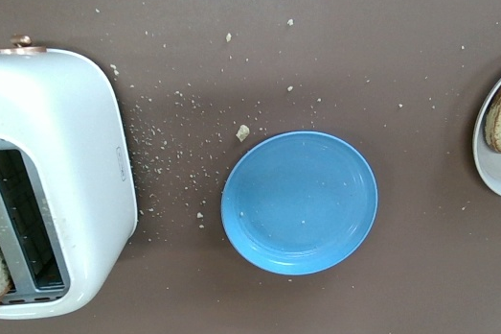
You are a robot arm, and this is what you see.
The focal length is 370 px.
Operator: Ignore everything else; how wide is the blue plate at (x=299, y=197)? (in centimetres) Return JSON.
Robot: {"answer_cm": 19.6}
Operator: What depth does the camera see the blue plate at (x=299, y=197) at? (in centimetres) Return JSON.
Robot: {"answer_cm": 48.0}
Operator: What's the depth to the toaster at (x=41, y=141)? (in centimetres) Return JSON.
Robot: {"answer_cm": 27.3}
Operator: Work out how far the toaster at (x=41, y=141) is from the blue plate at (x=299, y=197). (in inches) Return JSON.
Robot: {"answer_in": 11.6}
